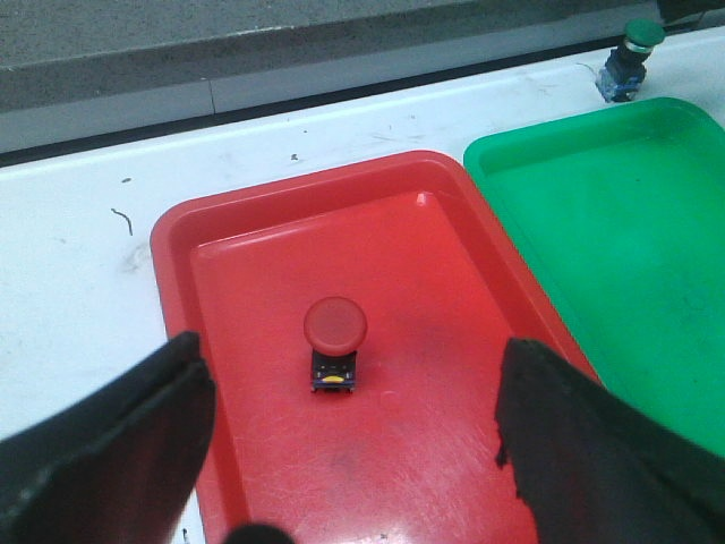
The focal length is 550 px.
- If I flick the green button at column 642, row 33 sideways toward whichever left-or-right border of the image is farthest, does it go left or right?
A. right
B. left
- B
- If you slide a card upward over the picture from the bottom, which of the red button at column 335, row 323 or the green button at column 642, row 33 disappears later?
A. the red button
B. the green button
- B
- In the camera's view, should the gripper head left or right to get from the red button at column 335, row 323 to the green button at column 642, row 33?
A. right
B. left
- A
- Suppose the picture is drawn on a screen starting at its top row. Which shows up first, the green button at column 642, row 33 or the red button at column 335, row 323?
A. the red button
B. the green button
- B
